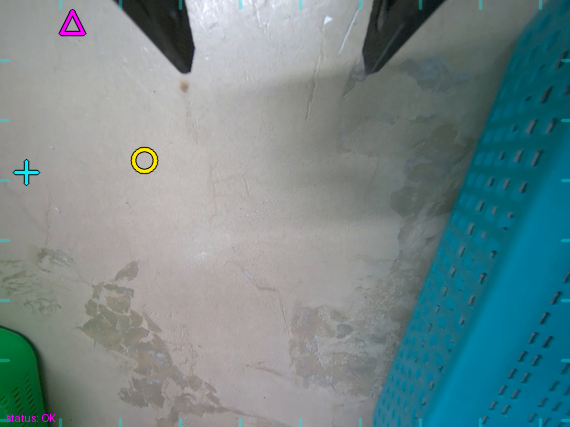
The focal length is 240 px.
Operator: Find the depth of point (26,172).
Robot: Around 21.4 centimetres
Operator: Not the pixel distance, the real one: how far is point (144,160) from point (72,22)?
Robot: Around 10.2 centimetres
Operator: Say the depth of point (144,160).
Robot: Around 19.0 centimetres
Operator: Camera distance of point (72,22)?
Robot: Around 17.5 centimetres
